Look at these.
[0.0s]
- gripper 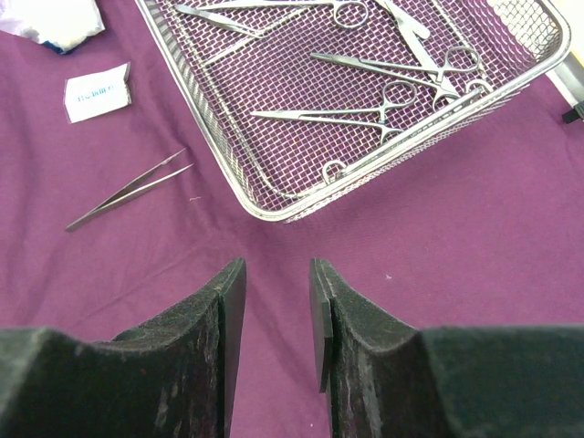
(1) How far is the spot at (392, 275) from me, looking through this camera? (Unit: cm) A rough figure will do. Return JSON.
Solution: {"result_cm": 29}
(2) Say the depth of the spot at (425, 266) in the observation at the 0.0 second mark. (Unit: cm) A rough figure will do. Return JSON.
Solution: {"result_cm": 29}
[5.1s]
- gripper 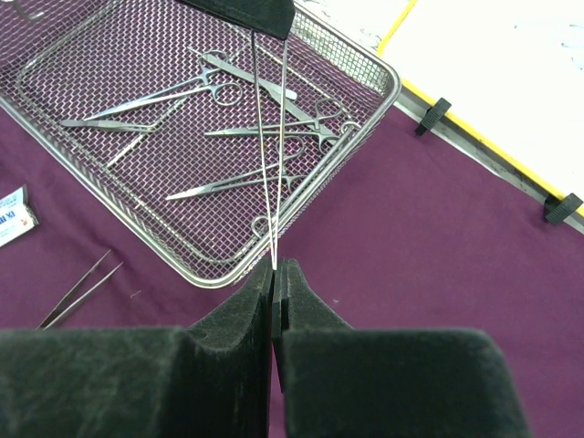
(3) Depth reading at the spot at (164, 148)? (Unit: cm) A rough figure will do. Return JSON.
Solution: {"result_cm": 35}
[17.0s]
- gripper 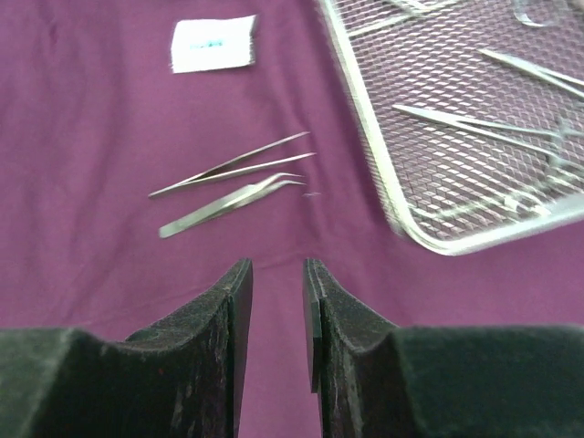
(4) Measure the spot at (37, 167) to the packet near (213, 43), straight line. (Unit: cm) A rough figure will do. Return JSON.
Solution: {"result_cm": 18}
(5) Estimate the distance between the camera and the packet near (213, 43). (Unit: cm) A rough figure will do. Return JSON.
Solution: {"result_cm": 28}
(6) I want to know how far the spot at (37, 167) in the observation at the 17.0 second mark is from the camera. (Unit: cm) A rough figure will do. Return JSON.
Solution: {"result_cm": 30}
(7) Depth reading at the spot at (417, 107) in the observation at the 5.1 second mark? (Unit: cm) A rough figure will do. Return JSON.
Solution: {"result_cm": 38}
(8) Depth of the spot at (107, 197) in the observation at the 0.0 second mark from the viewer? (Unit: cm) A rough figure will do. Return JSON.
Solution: {"result_cm": 32}
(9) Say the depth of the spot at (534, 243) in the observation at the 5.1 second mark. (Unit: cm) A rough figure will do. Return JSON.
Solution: {"result_cm": 34}
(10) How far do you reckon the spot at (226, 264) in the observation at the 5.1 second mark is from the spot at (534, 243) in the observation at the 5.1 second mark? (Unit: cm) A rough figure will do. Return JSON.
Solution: {"result_cm": 29}
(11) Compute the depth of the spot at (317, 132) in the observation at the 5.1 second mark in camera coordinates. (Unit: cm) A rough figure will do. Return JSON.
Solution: {"result_cm": 36}
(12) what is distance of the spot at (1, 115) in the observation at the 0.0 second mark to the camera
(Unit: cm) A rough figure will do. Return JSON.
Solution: {"result_cm": 35}
